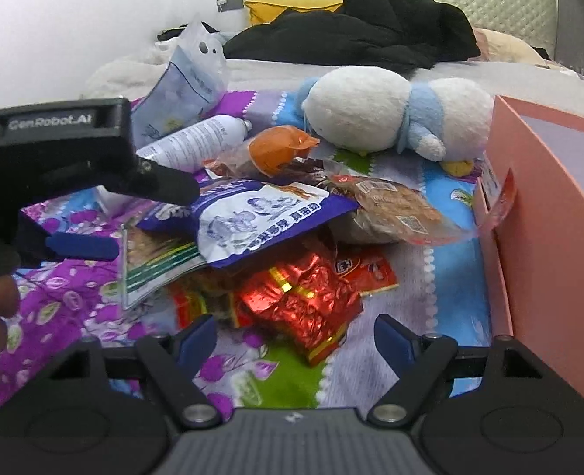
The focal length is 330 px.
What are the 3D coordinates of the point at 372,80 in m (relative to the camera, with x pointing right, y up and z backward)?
(0.087, 0.170, -0.315)

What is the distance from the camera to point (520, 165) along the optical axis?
164mm

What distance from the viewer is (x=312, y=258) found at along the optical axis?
20.3 cm

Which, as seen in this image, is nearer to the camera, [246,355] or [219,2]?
[246,355]

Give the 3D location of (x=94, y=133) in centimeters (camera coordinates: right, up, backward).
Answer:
(-6.8, 3.6, -9.2)

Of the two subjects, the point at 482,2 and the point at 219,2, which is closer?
the point at 482,2

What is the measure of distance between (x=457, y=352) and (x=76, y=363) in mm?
107

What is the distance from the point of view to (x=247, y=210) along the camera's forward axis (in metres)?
0.226

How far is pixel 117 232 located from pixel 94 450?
29.3 centimetres

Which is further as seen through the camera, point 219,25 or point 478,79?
point 219,25

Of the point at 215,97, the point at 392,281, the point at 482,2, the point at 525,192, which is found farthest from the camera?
the point at 482,2

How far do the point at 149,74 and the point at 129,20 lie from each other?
101.2 centimetres

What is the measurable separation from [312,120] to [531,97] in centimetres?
40.4

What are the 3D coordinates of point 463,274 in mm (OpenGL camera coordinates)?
(125, -26, -213)

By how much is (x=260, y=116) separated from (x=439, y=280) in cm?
32.7

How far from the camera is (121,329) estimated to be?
0.642 feet

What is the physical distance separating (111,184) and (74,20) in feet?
4.586

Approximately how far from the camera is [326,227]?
236 millimetres

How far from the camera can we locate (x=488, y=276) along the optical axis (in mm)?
198

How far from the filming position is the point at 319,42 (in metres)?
0.579

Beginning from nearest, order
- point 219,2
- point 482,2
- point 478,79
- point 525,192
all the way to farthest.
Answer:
point 525,192, point 478,79, point 482,2, point 219,2

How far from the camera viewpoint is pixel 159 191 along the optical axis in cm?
13.9

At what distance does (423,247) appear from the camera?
0.779 ft
